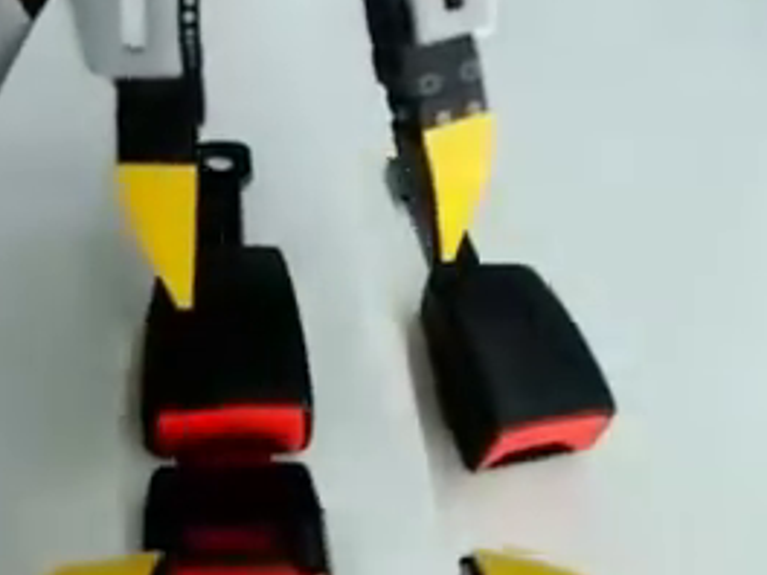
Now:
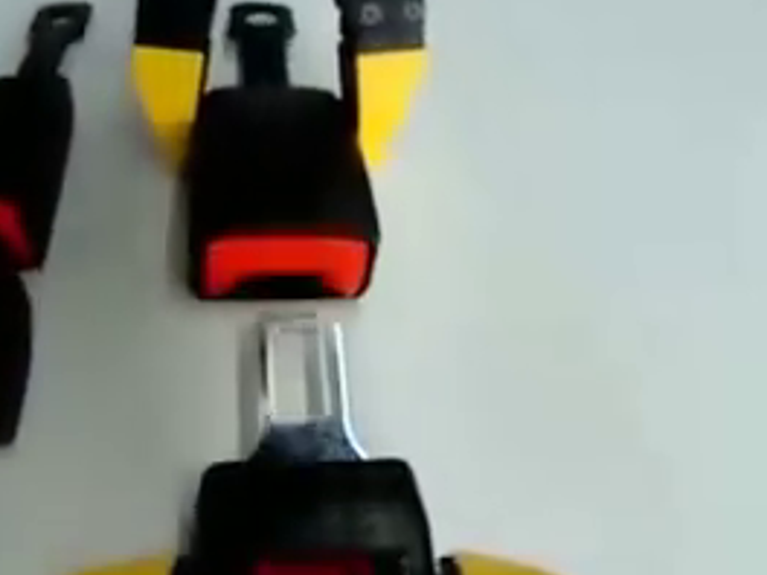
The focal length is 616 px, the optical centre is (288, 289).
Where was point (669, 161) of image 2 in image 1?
[755, 286]
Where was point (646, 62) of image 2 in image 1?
[722, 182]
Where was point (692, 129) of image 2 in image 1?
[766, 249]
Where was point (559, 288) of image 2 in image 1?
[698, 424]
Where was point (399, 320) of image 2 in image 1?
[598, 471]
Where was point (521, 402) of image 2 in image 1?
[685, 524]
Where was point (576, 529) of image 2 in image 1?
out of view
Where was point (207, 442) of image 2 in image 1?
out of view
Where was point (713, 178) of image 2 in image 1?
out of view
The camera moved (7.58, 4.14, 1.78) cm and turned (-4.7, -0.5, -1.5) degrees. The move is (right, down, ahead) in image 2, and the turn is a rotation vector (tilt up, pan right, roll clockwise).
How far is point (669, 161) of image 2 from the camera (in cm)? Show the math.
Match in image 1: (755, 286)
Lens distortion: too large to triangulate
Estimated depth ≈ 23.2 cm
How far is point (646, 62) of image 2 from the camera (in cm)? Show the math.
Match in image 1: (722, 182)
Lens distortion: too large to triangulate
Estimated depth ≈ 28.1 cm
